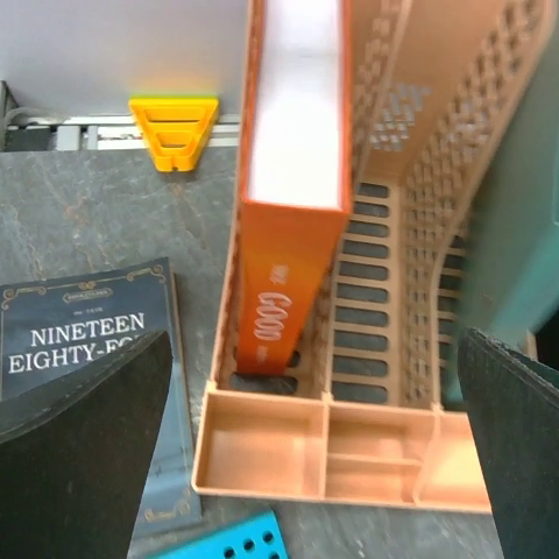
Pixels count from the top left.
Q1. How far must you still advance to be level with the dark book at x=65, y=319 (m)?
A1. 0.153 meters

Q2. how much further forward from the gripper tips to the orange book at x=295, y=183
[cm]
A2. 7.1 centimeters

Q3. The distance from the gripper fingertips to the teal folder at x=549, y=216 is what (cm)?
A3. 10.2 centimeters

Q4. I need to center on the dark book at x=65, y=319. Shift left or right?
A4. Left

